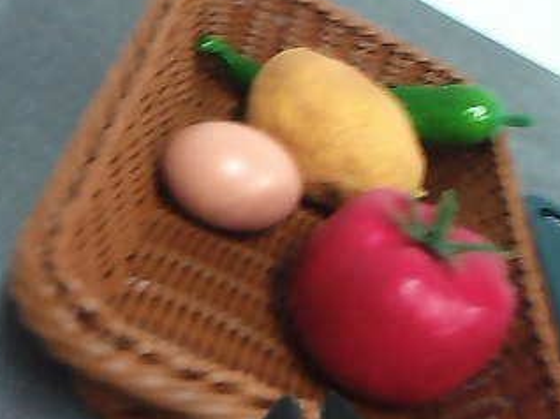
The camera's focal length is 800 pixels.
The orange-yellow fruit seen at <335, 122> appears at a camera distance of 0.352 m.
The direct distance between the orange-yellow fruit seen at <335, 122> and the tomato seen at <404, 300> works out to 0.113 m.
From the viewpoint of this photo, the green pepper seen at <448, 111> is 0.412 m away.
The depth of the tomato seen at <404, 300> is 0.264 m.
